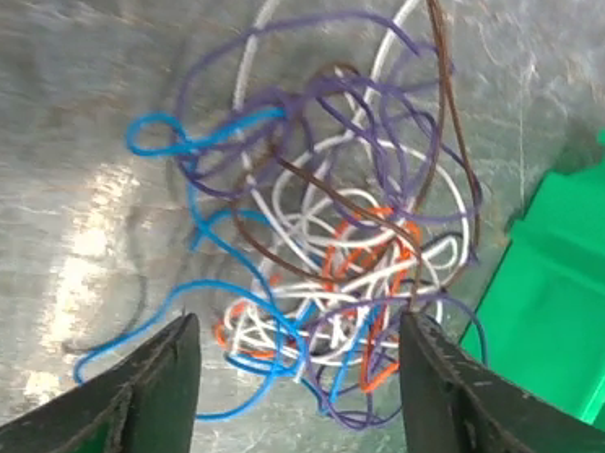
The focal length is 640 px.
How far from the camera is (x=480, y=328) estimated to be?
1.026 feet

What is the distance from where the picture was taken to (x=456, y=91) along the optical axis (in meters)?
0.26

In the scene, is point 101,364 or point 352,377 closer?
point 101,364

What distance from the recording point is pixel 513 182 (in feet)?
0.99

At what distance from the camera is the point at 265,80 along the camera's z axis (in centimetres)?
21.9

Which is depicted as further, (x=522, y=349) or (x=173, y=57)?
(x=522, y=349)

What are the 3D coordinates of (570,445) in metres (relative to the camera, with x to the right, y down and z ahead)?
(0.032, 0.026, 0.075)

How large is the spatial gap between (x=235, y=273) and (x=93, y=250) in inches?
2.12

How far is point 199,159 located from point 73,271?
0.06 meters

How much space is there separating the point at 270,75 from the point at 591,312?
0.17 meters

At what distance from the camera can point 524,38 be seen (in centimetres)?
27.2

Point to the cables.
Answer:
[319,247]

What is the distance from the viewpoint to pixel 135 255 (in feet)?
0.71

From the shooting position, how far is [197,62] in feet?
0.67

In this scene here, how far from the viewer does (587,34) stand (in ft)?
0.95

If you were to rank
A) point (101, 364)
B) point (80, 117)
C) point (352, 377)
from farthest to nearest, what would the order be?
point (352, 377), point (101, 364), point (80, 117)

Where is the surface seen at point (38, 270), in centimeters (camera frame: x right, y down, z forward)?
(-8.4, 1.4, 20.2)

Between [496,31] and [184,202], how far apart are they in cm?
14.7
